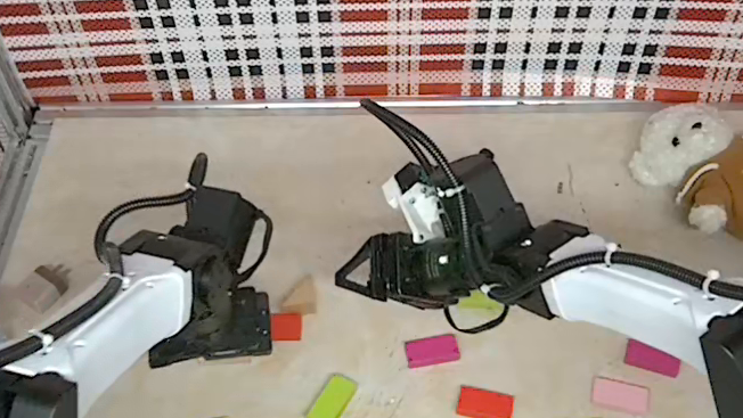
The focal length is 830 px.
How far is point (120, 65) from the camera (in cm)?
124.1
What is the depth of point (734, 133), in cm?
108.1
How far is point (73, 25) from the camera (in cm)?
116.9
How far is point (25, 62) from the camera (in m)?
1.205
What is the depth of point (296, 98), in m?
1.289
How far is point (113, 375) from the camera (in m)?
0.570
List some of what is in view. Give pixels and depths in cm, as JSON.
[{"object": "green block", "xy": [335, 395], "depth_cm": 94.1}, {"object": "pink block", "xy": [621, 396], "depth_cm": 94.6}, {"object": "red block", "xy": [471, 402], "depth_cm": 93.9}, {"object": "natural wood triangle block", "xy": [303, 295], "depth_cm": 101.2}]
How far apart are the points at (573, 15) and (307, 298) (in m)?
0.549
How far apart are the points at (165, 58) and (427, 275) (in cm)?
61.0
